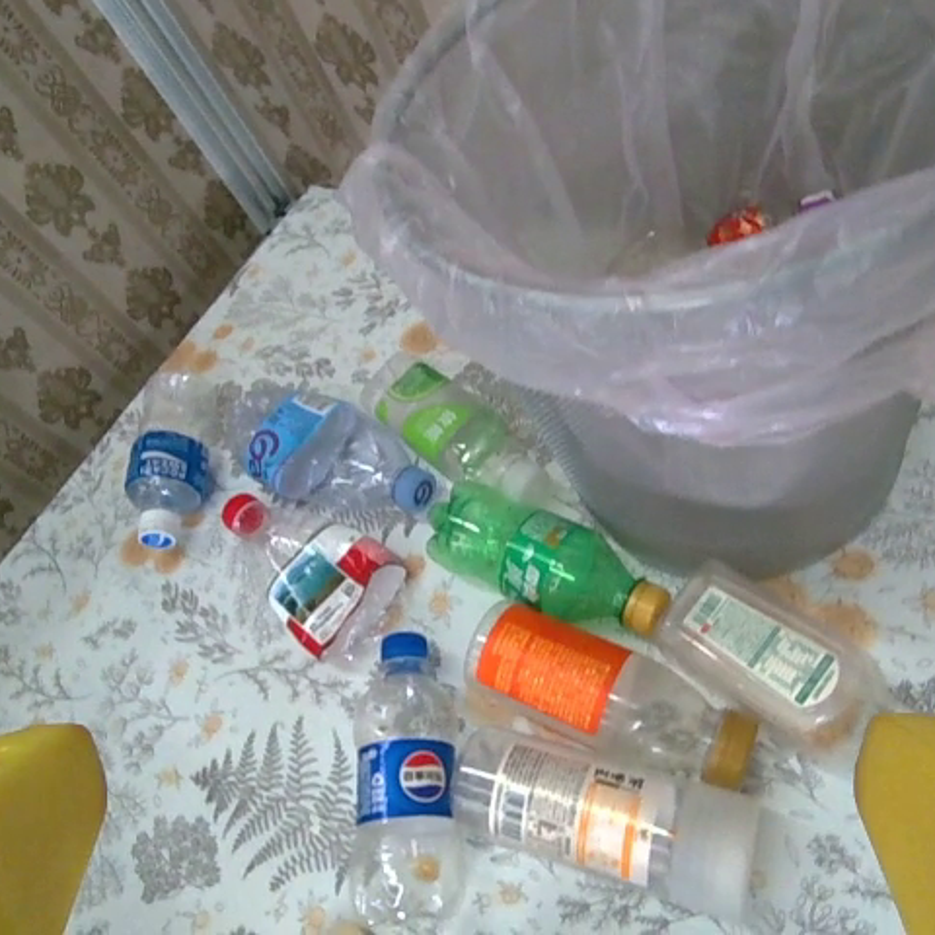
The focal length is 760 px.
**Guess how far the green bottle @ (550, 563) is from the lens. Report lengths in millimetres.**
448

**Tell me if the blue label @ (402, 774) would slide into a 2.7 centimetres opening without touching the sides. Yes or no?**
No

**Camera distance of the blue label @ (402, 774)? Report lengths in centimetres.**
41.3

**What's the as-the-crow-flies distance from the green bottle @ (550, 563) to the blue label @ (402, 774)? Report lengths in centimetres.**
14.3

